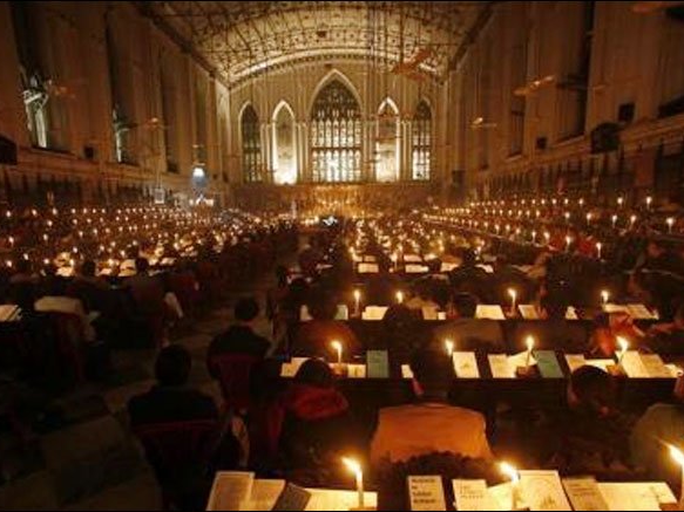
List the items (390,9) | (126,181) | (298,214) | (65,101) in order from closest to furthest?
1. (65,101)
2. (126,181)
3. (390,9)
4. (298,214)

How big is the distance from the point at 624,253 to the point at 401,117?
115ft

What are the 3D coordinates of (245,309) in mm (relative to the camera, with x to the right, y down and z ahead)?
(-941, 527, 4841)

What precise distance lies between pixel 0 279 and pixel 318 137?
3691cm

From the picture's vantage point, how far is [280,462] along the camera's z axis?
11.3 ft

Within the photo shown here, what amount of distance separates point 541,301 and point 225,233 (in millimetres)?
17830

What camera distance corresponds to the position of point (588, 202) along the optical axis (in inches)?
540

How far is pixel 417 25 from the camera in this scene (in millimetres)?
32691

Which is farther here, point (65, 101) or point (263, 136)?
point (263, 136)

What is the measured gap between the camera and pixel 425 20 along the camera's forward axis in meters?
28.6

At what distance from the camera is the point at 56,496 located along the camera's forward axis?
173 inches

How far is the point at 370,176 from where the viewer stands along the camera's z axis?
43174 mm

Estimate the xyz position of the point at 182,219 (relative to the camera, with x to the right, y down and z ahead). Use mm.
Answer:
(-7897, -1802, 24475)

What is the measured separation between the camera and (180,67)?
3155 cm

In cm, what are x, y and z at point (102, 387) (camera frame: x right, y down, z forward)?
(-327, 180, 675)

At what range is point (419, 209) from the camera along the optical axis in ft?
128

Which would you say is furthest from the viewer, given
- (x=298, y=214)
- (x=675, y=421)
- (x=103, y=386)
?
(x=298, y=214)

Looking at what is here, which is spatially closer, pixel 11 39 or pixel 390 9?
pixel 11 39

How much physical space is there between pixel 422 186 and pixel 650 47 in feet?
93.1

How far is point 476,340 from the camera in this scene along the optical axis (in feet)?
16.5

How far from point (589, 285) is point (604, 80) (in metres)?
9.53

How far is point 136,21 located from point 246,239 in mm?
15975

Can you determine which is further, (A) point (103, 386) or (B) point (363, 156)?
(B) point (363, 156)
